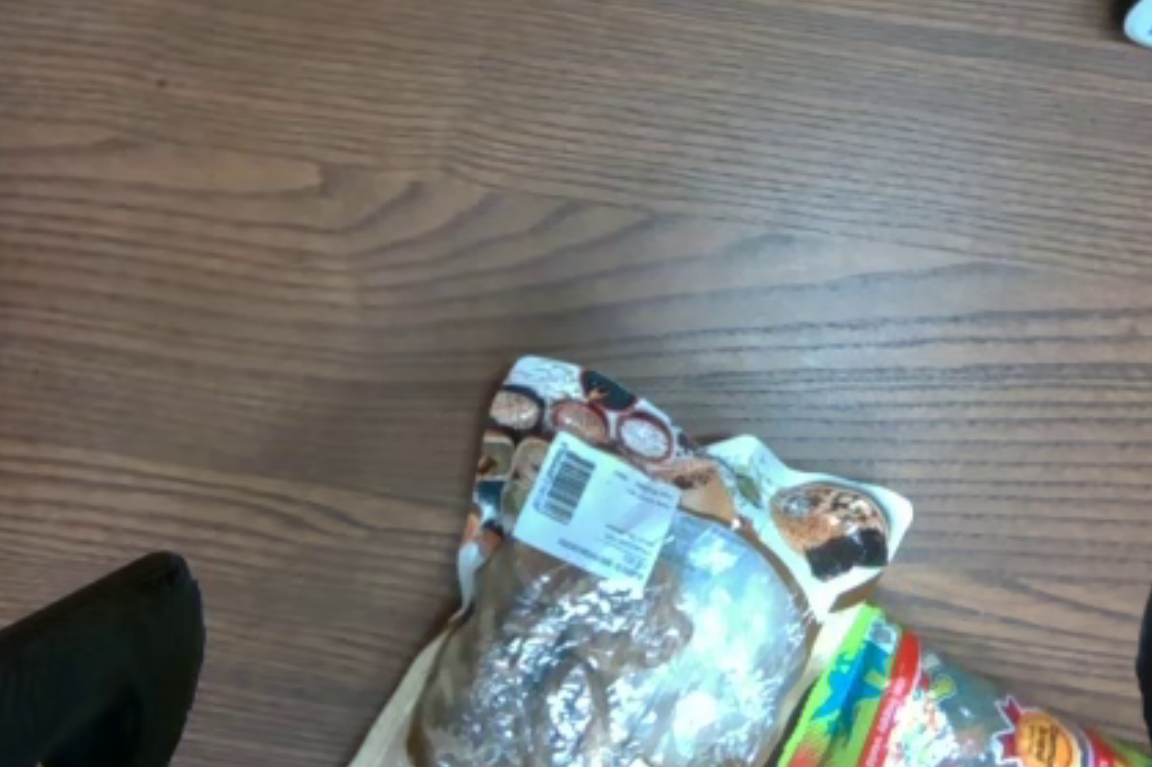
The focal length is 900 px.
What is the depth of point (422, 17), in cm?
35.7
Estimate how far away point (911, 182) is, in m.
0.354
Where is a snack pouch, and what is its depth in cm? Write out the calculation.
Location: (674, 562)
Edge pixels: (460, 574), (792, 708)
Size in pixels = √((792 - 460)² + (708 - 574)²) = 358 px
Physical size ≈ 12.6 cm
Depth = focal length × physical size / size in pixels = 900 × 12.6 / 358 = 31.7 cm
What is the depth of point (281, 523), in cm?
33.9
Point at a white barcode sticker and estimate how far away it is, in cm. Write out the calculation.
Location: (595, 518)
Edge pixels: (538, 484), (660, 541)
Size in pixels = √((660 - 538)² + (541 - 484)²) = 135 px
Physical size ≈ 4.6 cm
Depth = focal length × physical size / size in pixels = 900 × 4.6 / 135 = 30.7 cm
